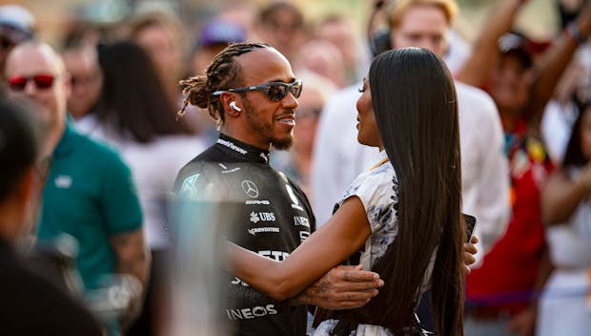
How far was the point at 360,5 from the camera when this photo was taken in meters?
40.2

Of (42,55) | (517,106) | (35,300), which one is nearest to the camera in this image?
(35,300)

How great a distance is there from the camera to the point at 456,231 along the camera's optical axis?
806 centimetres

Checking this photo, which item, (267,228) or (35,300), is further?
(267,228)

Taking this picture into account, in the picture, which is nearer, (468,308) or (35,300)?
(35,300)

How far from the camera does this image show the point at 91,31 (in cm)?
2211

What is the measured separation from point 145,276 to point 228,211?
4.25 metres

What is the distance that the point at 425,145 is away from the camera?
26.0 ft

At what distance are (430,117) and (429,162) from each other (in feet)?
0.50

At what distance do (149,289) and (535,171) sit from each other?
4.67m

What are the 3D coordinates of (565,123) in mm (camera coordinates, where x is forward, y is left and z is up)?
(16522, -1773, 291)

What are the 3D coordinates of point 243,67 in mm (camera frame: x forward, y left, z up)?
(8663, 179, 346)

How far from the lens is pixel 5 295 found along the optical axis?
538 cm

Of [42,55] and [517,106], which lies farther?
[517,106]

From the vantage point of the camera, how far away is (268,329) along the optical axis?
326 inches

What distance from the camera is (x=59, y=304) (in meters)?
5.46

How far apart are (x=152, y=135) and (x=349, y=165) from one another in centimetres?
182

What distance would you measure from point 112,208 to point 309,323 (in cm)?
332

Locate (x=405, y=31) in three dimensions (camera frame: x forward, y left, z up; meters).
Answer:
(12.88, -0.56, 0.70)

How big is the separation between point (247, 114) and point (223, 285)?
817 mm

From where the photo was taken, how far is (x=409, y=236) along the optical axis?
7806 mm

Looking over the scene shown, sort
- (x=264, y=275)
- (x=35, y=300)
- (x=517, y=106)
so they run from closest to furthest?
(x=35, y=300) → (x=264, y=275) → (x=517, y=106)

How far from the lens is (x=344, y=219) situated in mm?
7844
